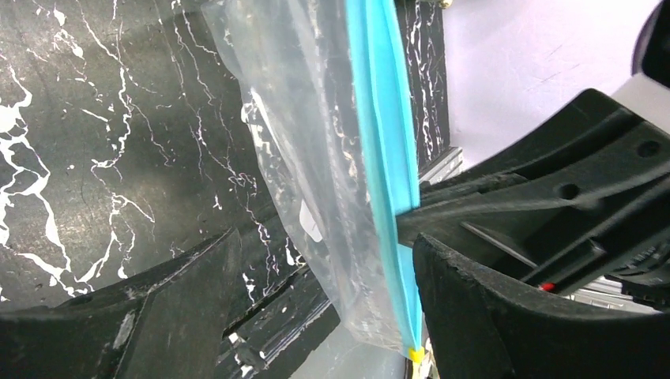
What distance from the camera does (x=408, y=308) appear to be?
18.5 cm

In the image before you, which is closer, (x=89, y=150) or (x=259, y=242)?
(x=89, y=150)

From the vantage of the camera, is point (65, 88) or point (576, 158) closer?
point (576, 158)

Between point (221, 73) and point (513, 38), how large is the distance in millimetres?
602

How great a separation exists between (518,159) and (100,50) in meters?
0.285

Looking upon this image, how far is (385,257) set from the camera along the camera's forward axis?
0.164 m

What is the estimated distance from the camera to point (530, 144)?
0.167 meters

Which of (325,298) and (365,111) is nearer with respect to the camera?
(365,111)

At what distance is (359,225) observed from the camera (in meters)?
0.159

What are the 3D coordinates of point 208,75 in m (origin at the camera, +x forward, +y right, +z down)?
(0.313, -0.111, -0.108)

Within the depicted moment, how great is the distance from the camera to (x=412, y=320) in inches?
7.48

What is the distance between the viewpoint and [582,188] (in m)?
0.144

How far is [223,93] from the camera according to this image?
0.327 meters

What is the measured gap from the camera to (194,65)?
0.990 feet

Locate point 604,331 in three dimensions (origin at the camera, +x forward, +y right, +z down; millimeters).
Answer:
(45, 37, 18)

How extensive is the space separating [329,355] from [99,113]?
0.434 meters

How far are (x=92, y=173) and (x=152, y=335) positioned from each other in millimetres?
225

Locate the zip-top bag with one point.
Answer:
[293,118]
